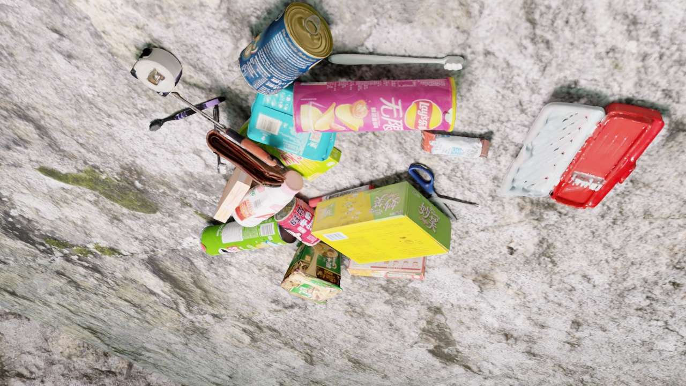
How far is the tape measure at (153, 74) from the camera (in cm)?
74.9
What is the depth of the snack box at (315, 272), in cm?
108.8
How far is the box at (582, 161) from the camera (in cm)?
70.3
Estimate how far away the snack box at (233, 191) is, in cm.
90.8
